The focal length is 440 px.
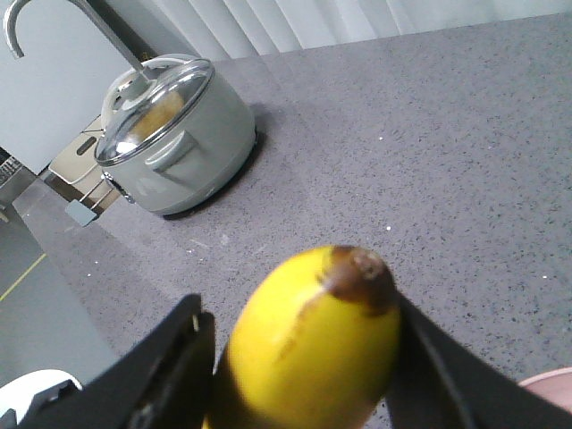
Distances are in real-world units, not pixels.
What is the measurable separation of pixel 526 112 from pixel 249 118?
1.308 ft

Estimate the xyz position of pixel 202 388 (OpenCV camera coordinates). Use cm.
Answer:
(-1.9, 4.2, 10.2)

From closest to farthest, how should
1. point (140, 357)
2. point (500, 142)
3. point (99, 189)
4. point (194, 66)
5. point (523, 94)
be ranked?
point (140, 357) → point (500, 142) → point (523, 94) → point (194, 66) → point (99, 189)

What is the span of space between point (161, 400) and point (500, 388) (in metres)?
0.056

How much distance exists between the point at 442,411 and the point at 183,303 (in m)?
0.062

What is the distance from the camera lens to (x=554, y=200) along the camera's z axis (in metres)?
0.374

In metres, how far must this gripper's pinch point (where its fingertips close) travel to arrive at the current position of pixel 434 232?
0.335

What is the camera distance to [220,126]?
64.7 cm

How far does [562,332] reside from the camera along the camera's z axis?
0.304m

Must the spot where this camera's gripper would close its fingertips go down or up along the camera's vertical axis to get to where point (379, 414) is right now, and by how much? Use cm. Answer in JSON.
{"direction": "down", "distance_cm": 12.7}

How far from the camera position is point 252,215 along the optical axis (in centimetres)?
60.7

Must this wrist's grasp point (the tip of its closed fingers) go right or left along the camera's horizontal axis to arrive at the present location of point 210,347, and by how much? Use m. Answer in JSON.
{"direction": "left", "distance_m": 0.021}

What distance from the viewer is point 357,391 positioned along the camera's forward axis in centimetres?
9.1

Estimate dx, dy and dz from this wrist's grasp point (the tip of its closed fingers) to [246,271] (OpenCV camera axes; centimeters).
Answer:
(-4.8, 5.0, 41.8)

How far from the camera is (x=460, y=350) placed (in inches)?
3.24

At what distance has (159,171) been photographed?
626 mm

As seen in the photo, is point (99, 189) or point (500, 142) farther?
point (99, 189)

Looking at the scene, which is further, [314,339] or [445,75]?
[445,75]

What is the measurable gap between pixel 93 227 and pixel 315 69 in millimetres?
537

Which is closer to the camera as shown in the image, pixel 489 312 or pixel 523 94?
pixel 489 312

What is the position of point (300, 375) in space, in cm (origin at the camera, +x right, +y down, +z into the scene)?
(0.3, 3.4, 8.8)

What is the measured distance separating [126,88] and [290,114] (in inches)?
10.52

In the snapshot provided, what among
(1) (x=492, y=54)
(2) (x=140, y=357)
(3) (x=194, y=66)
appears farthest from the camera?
(3) (x=194, y=66)

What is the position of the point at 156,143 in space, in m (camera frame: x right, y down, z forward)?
(-0.174, -0.084, 0.607)

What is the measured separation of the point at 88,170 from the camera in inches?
48.08

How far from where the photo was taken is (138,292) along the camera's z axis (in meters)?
0.633

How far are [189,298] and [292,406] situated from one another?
0.122 feet
